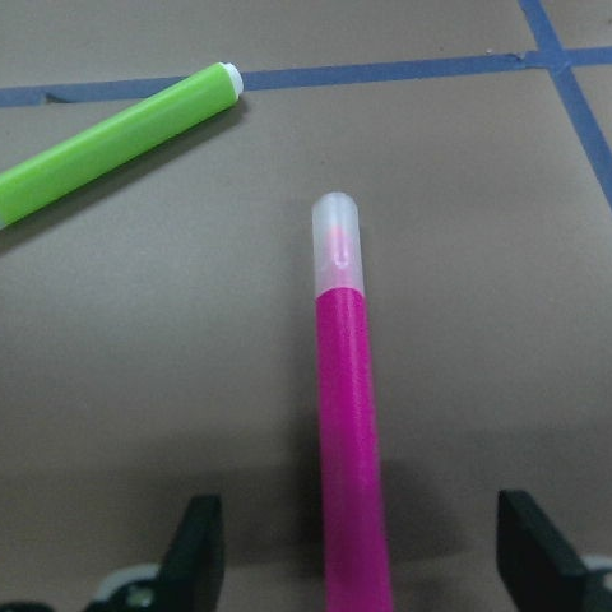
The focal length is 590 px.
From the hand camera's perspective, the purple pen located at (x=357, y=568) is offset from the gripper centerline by 0.4 cm down.
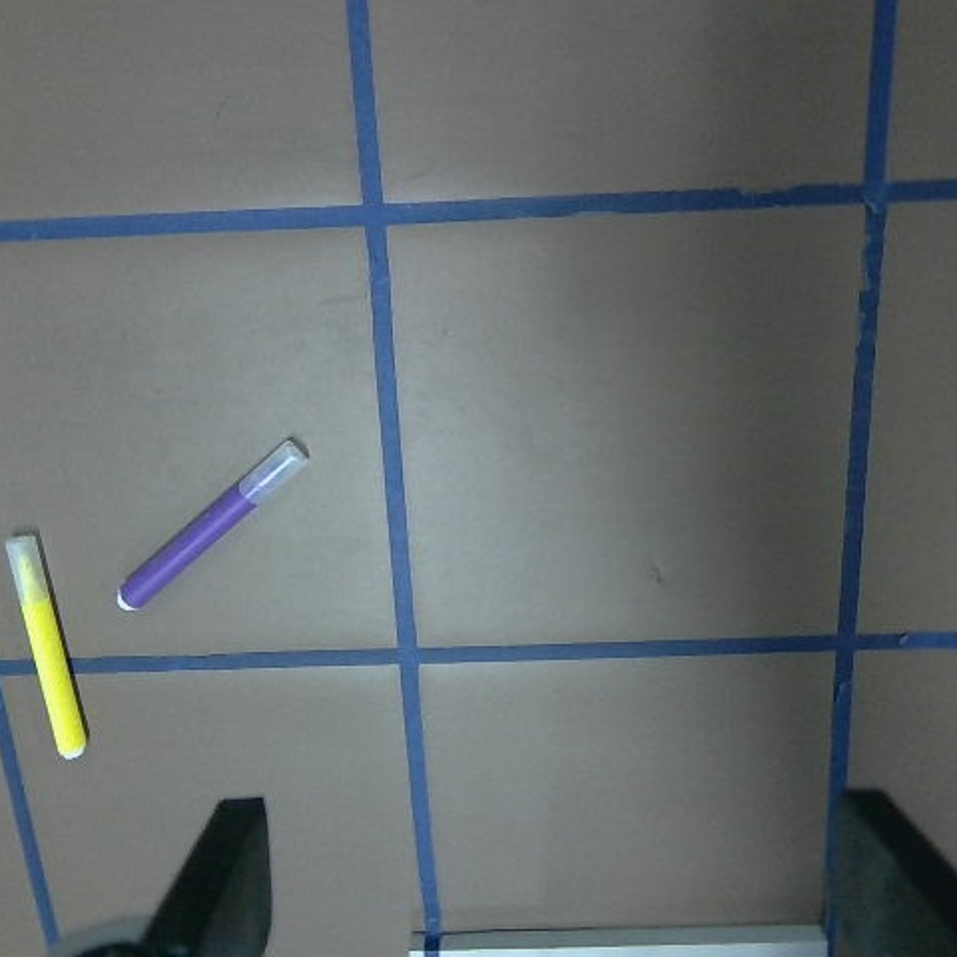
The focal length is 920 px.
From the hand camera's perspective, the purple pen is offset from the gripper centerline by 1.1 cm up.
